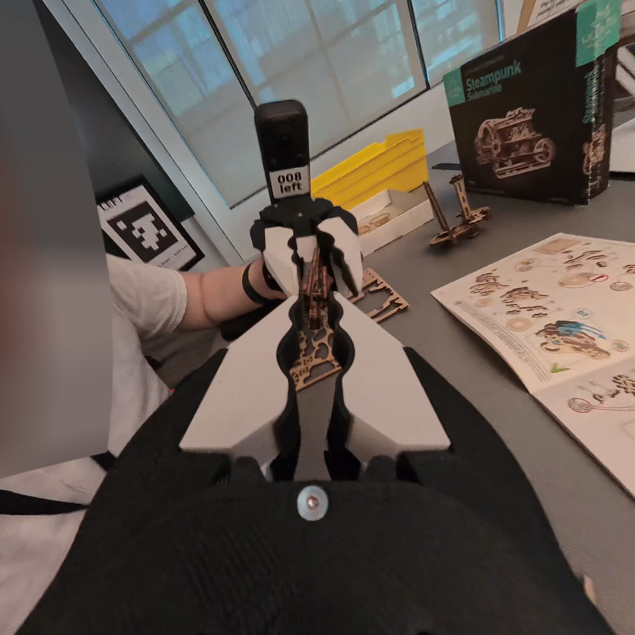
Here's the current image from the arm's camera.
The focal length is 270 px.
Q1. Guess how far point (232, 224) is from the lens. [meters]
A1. 2.844 meters.

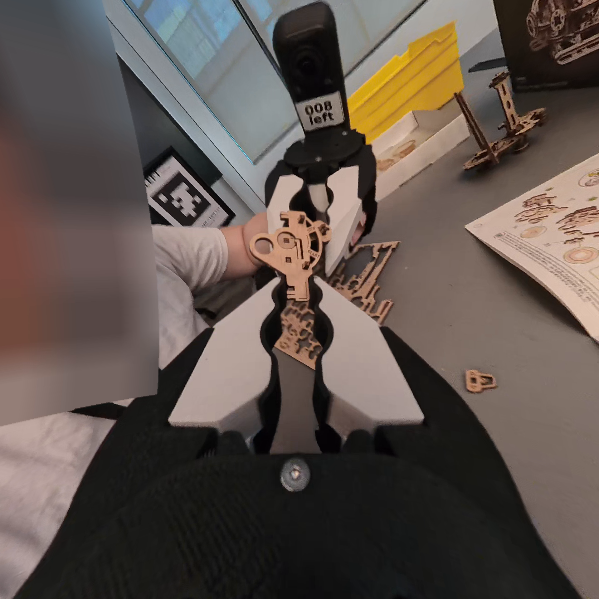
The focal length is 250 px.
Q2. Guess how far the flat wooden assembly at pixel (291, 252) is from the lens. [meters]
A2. 0.140 meters.

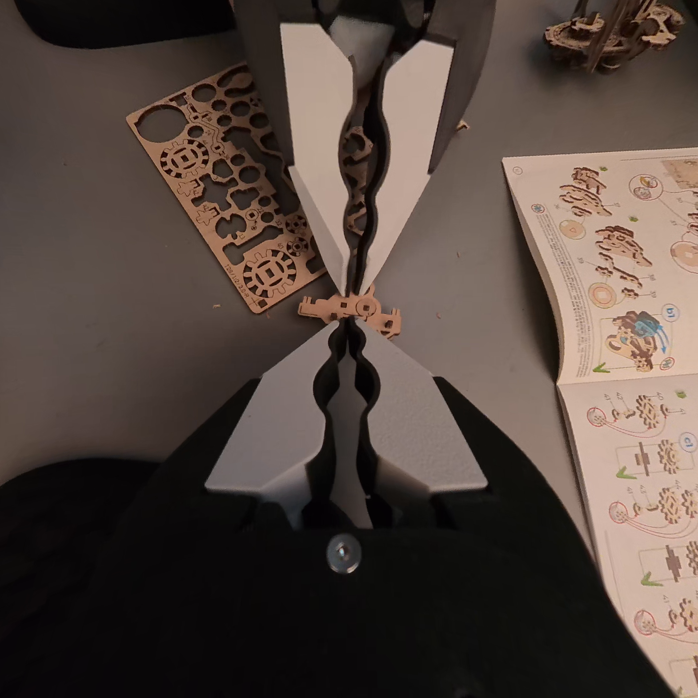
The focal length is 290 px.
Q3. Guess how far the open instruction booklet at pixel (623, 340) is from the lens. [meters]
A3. 0.157 meters.

